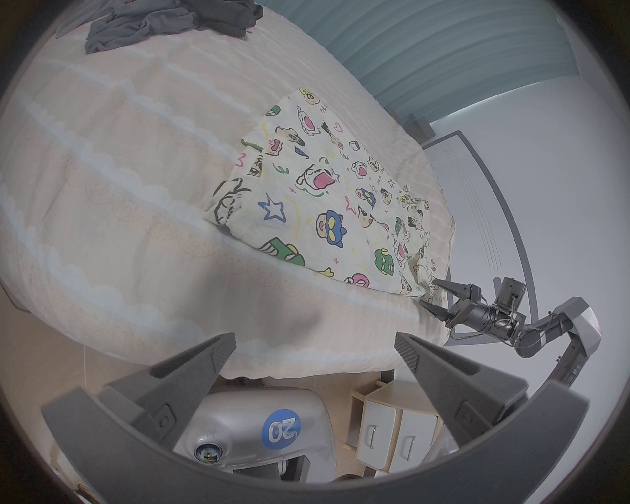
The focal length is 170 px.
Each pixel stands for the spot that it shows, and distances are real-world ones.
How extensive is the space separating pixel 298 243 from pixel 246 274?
0.179ft

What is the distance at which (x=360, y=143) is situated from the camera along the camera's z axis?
367mm

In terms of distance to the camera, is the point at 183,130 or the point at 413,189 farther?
the point at 413,189

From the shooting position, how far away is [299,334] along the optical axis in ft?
0.50

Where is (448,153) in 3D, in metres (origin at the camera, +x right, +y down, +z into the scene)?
(1.019, -0.748, 0.967)

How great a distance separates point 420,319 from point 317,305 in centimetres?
34.4

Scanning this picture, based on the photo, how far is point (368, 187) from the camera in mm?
327

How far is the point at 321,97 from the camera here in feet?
1.00

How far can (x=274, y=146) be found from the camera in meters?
0.16

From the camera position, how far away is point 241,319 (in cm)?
12.0

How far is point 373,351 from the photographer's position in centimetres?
22.5

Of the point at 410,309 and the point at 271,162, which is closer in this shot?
the point at 271,162

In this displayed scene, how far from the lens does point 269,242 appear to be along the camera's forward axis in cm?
13.6

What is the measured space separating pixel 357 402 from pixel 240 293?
1.05 metres

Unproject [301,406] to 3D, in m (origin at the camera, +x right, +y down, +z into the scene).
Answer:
(-0.028, 0.353, 0.307)

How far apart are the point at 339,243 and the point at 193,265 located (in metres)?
0.15

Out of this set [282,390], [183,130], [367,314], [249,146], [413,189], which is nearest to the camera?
[183,130]

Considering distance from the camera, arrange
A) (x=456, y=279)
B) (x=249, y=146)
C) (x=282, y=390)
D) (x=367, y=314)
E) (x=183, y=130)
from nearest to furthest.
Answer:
1. (x=183, y=130)
2. (x=249, y=146)
3. (x=367, y=314)
4. (x=282, y=390)
5. (x=456, y=279)

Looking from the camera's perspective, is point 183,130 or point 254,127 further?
point 254,127

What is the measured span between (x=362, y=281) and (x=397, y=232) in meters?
0.21

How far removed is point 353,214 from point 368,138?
0.36 metres

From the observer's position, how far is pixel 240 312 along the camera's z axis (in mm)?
120

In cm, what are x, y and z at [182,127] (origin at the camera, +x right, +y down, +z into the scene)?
(-12.0, -11.4, 10.9)
